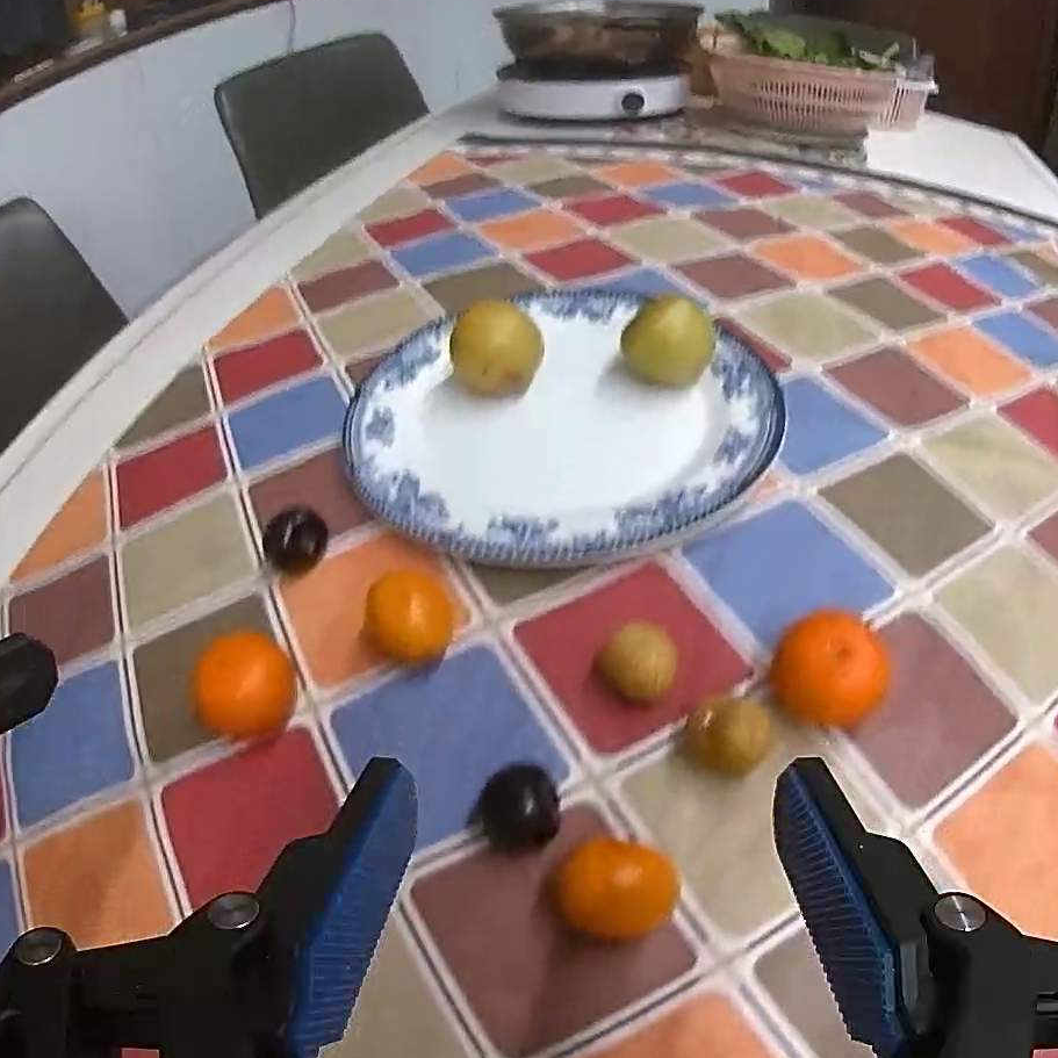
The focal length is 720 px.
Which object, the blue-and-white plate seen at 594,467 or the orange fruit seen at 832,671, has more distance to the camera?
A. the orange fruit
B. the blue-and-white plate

B

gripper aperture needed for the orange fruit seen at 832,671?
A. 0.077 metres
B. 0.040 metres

B

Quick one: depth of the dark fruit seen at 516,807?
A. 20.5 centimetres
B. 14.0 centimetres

A

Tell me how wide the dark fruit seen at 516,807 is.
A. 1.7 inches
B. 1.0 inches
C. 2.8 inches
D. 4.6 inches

B

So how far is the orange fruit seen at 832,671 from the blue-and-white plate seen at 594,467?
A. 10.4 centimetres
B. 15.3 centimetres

B

